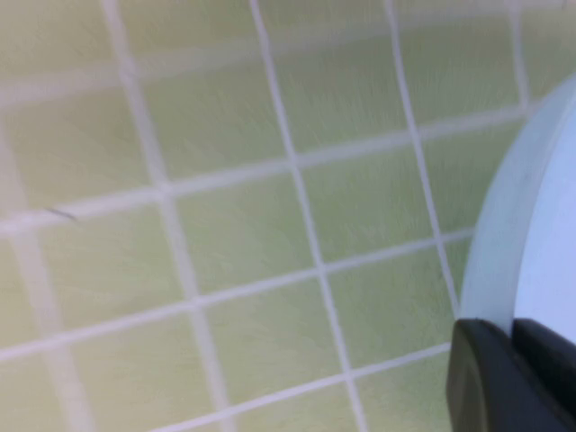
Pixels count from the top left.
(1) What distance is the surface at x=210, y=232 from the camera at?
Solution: approx. 24.7 centimeters
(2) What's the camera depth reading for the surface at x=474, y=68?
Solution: approx. 26.2 centimeters
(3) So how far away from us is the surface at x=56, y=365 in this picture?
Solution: approx. 23.2 centimeters
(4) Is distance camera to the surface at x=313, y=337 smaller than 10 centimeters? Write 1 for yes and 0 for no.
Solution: 0
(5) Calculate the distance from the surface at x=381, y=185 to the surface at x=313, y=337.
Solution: approx. 7.8 centimeters
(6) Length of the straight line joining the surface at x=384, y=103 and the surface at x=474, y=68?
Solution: approx. 4.8 centimeters
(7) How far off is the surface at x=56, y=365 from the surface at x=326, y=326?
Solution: approx. 11.8 centimeters
